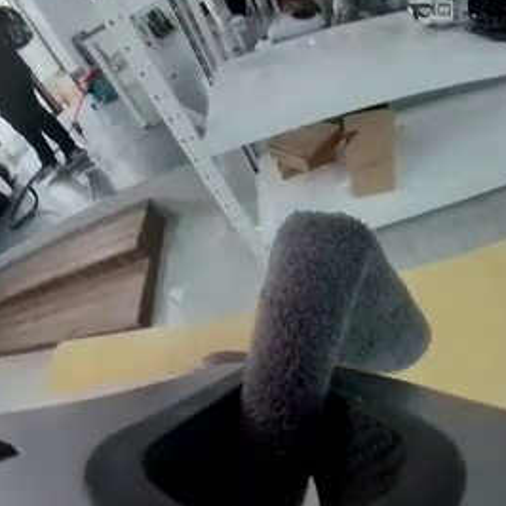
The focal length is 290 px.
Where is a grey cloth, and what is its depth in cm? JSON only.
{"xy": [333, 303], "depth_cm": 7.4}
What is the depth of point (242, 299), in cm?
117.5
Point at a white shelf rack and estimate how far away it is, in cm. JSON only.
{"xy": [468, 143], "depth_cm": 105.5}
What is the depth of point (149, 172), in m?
1.486
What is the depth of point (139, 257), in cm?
134.4
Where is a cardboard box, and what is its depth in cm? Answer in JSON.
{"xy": [368, 130], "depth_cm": 80.9}
